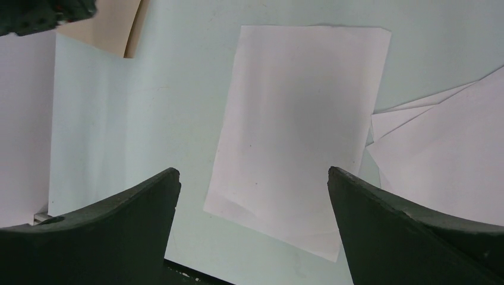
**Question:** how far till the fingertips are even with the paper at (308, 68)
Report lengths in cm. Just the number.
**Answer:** 21.3

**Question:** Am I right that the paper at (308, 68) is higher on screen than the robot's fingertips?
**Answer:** yes

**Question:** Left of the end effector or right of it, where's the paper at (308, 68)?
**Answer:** right

